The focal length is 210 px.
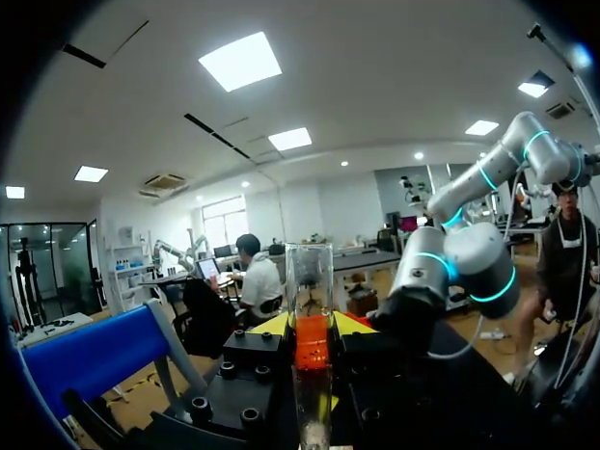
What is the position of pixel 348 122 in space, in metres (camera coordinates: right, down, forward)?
(0.710, -1.550, 2.752)

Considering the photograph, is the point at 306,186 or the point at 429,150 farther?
the point at 306,186

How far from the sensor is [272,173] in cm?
443.4

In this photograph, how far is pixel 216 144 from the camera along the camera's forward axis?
2.733 meters

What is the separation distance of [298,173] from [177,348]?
15.538 feet

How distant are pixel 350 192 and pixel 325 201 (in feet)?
2.304

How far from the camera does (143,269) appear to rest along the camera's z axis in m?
3.530

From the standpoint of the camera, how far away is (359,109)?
2386mm

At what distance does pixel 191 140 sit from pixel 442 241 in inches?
119.05

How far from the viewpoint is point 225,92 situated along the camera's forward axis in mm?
1704

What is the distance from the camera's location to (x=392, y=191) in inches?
197.23

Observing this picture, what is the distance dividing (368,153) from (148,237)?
5328 millimetres

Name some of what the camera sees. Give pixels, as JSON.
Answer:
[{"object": "tube", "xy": [310, 276]}]

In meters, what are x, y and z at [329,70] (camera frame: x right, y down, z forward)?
(0.269, -1.564, 1.618)

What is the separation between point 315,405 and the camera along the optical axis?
0.071 metres

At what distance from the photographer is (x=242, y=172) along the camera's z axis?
396.0cm

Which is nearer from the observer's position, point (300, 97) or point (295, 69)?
point (295, 69)

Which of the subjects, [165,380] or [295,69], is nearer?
[165,380]
